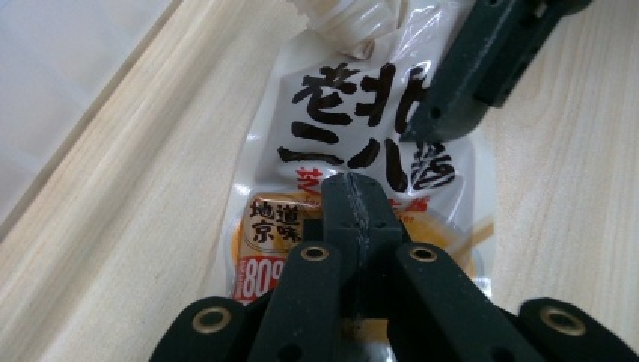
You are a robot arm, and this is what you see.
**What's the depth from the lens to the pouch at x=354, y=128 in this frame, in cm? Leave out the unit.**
9.0

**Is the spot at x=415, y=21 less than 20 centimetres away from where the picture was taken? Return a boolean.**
True

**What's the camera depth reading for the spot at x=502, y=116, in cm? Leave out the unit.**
13.1

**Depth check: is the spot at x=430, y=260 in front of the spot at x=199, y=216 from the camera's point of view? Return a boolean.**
True

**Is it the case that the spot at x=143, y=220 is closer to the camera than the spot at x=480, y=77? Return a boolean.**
False

